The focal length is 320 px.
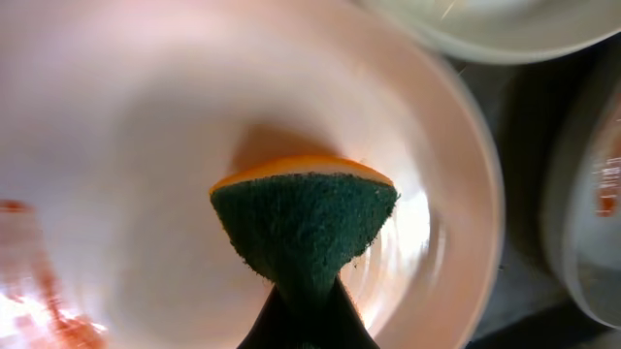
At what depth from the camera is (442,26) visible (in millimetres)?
104

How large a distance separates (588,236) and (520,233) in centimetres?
4.4

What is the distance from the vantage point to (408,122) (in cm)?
11.0

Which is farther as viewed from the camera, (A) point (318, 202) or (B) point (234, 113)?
(B) point (234, 113)

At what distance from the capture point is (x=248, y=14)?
0.087m

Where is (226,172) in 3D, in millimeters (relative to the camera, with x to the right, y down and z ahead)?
(-27, -1, 100)

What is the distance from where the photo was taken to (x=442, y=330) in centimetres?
13.9

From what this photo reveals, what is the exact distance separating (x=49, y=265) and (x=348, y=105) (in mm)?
105

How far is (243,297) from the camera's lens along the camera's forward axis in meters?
0.117

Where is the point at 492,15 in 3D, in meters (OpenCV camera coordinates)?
(0.061, -0.054, 0.105)

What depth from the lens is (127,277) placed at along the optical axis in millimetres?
103

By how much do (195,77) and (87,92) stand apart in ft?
0.093

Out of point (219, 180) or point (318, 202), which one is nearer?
point (318, 202)

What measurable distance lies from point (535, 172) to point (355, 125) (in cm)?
8.9

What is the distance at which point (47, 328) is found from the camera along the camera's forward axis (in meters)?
0.101

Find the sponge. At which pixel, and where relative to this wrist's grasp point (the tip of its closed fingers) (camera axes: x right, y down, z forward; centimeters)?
(303, 218), offset (-0.1, -2.5, -2.9)

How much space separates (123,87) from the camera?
8.6 cm

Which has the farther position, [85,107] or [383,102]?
[383,102]
